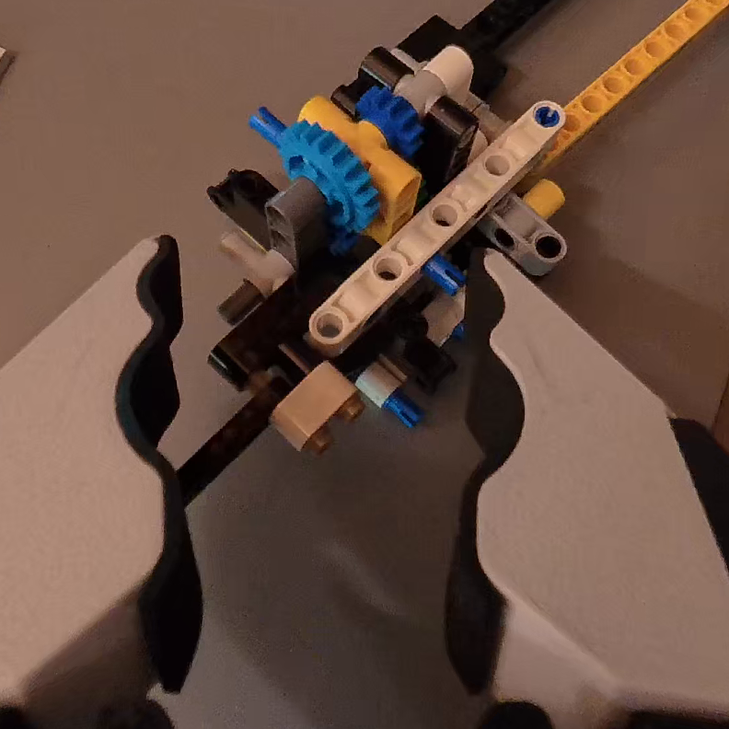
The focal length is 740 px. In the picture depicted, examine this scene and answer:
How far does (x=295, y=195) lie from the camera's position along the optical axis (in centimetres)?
12.8

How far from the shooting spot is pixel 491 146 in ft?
0.486

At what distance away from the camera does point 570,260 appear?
186 millimetres

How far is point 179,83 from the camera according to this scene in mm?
196

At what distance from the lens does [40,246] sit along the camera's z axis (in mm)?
178

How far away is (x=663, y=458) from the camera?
0.088m

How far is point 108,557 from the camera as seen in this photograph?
0.074 metres

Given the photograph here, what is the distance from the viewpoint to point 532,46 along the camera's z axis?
206 mm

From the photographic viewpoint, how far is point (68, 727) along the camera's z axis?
0.214 feet
